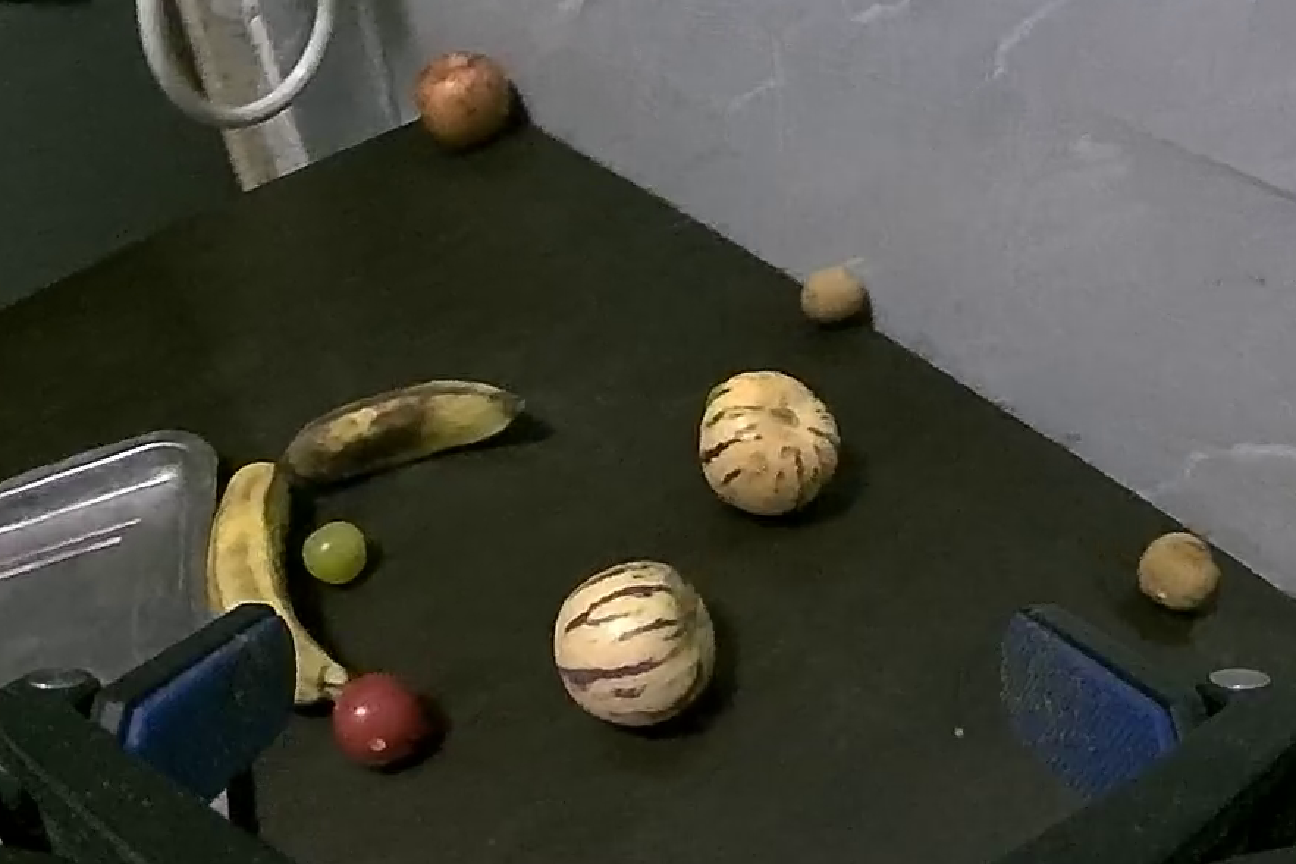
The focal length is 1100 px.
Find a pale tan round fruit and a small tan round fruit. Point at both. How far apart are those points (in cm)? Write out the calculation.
Pale tan round fruit: at (631, 634), depth ≈ 32.5 cm
Small tan round fruit: at (1177, 574), depth ≈ 33.8 cm
Gap in the image plane ≈ 18.4 cm
Depth gap = 33.8 − 32.5 = 1.3 cm
Distance = √(gap in the image plane² + depth gap²) = √(18.4² + 1.3²) = 18.4 cm
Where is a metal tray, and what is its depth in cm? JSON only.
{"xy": [68, 568], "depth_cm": 44.5}
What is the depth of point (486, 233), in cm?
62.5
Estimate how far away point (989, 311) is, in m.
0.44
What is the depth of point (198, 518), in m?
0.44
